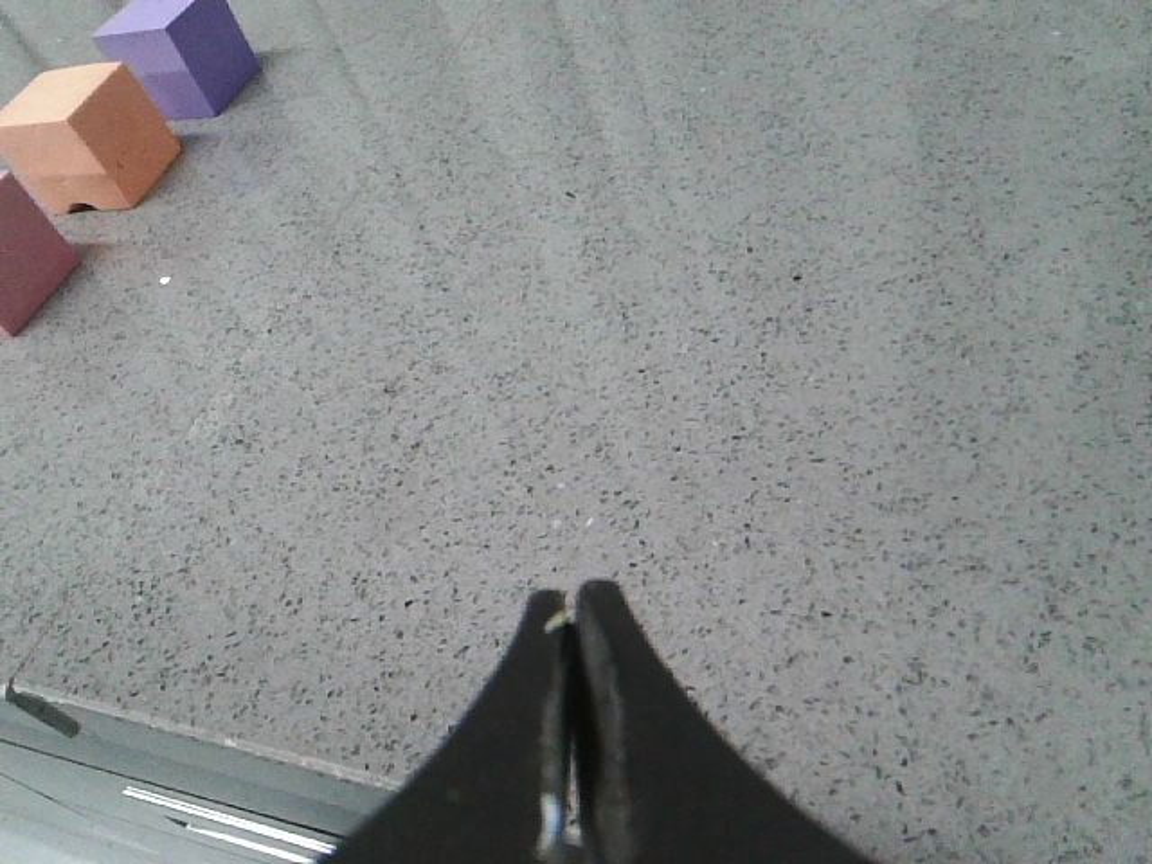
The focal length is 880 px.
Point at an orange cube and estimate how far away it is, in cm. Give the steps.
Location: (85, 139)
Edges: (38, 78), (138, 201)
Apparent span = √((138 - 38)² + (201 - 78)²) = 159 px
Physical span ≈ 8.8 cm
Distance from the camera = focal length · physical span / apparent span = 880 · 8.8 / 159 = 48.7 cm
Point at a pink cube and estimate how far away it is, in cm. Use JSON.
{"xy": [38, 256], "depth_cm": 45.6}
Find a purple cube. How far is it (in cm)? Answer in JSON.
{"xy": [186, 49], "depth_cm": 54.4}
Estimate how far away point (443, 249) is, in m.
0.416
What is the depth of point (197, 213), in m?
0.493
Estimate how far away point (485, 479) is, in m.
0.317
